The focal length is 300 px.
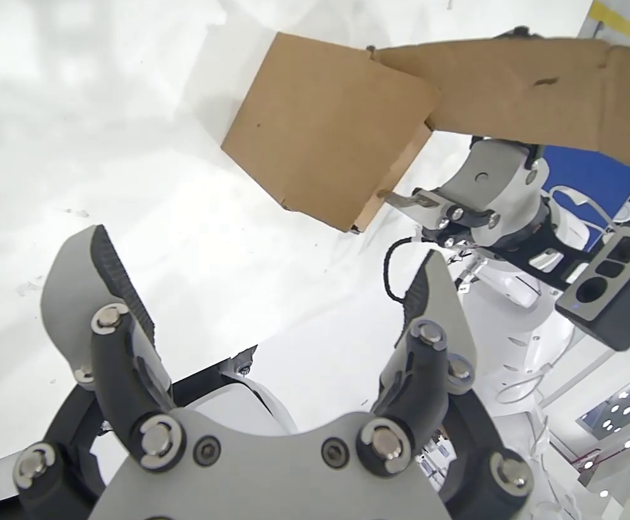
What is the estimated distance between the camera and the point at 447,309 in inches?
3.93

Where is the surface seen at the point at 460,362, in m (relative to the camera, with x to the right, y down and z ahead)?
(0.039, 0.027, 0.087)

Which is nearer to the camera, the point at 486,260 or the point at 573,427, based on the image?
the point at 486,260

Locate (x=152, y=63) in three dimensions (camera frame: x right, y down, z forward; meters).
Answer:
(-0.085, -0.104, 0.140)

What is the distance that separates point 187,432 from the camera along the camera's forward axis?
0.059 m

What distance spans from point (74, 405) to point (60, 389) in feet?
0.785

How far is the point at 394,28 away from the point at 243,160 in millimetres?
156

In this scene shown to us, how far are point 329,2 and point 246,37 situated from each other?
6.0cm

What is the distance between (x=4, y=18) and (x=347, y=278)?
0.390 metres

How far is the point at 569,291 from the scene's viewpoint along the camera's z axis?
7.87 inches

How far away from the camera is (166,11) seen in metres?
0.130

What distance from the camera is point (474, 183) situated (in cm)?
22.5

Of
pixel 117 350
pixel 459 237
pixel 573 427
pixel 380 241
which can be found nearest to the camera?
pixel 117 350

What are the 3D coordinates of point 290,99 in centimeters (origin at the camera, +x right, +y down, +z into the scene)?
(-1.3, -8.9, 16.1)

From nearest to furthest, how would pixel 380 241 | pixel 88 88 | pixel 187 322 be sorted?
pixel 88 88
pixel 187 322
pixel 380 241

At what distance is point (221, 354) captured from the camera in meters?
0.351

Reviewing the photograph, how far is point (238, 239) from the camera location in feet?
0.840

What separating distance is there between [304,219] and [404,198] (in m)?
0.118

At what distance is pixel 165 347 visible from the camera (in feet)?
0.936

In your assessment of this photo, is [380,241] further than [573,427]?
No

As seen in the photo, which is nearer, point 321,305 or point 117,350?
point 117,350

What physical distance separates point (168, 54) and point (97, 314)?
0.144 m

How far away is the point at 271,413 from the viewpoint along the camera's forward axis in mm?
513
